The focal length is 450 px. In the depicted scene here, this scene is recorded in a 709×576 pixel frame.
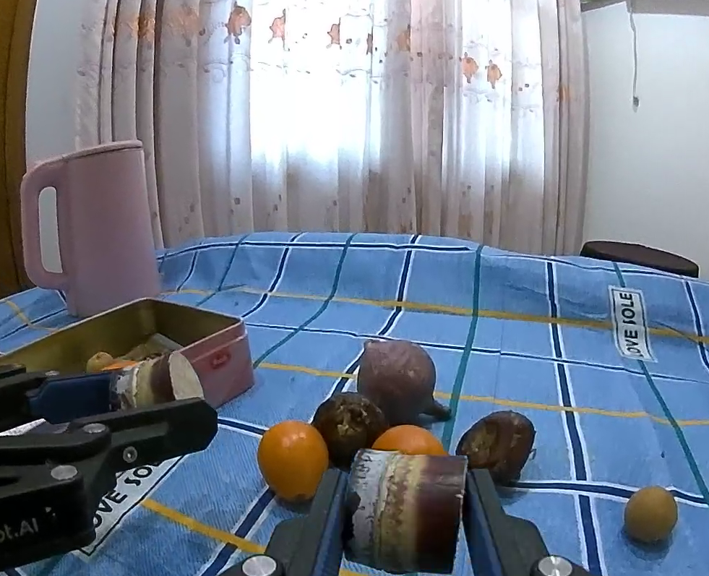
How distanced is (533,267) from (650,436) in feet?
0.79

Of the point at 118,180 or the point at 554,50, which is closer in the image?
the point at 118,180

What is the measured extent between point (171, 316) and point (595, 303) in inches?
15.42

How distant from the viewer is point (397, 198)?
5.042ft

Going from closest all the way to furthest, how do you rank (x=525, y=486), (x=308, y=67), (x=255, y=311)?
(x=525, y=486)
(x=255, y=311)
(x=308, y=67)

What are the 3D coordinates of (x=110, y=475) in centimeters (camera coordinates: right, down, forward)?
(-7.0, 4.8, 10.3)

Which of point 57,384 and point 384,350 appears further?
point 384,350

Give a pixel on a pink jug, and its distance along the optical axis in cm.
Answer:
(90, 246), 48.9 cm

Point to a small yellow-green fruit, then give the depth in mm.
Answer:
[652,514], 139 mm

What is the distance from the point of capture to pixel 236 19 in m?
1.09

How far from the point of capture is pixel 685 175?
6.087 feet

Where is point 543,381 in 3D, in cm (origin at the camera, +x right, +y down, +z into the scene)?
(13.5, 6.4, 29.3)

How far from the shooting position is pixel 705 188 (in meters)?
1.78

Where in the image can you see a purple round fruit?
(397, 380)

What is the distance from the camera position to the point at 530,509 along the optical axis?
0.17m

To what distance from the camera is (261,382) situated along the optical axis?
31.0 cm

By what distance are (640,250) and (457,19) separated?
1.41 meters

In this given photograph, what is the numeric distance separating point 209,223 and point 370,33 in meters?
0.86

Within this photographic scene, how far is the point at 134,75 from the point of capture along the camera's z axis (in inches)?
37.53

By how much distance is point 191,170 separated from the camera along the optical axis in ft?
3.71
